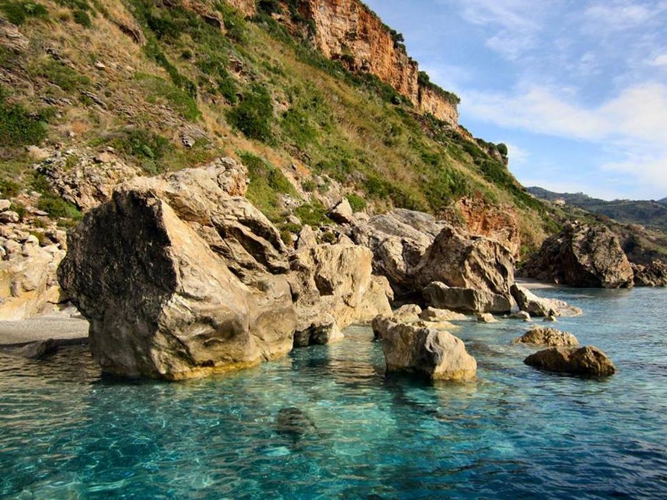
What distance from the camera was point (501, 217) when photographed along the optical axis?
216ft

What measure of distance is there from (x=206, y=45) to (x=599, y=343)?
46.1 metres

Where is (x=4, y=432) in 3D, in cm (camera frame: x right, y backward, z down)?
(-557, -815, 310)

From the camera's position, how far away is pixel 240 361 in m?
12.7

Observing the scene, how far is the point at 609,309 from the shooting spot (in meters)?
30.3

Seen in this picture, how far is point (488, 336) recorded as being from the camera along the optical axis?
1903 cm

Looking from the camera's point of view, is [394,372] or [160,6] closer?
[394,372]

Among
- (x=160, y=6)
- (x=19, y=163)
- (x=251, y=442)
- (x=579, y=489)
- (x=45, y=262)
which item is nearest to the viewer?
(x=579, y=489)

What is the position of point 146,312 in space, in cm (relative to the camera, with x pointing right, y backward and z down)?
(-440, -1129, 148)

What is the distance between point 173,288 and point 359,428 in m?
5.46

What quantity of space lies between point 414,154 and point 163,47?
3395cm

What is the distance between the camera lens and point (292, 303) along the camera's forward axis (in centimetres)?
1589

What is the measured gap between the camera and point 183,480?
6805 millimetres

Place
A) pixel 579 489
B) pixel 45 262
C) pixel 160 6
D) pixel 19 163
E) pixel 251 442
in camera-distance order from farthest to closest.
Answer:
pixel 160 6
pixel 19 163
pixel 45 262
pixel 251 442
pixel 579 489

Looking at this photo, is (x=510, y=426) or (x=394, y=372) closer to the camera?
(x=510, y=426)

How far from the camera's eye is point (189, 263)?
39.0 ft

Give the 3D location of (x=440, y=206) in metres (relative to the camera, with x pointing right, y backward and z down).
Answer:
(12.70, -56.94, -5.21)

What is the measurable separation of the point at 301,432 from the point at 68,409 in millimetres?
4689

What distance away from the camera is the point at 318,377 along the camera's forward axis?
1231 centimetres

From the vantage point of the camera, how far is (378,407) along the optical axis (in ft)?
32.9

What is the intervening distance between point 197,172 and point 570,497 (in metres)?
18.1

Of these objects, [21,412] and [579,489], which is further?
[21,412]

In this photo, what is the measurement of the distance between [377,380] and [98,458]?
265 inches
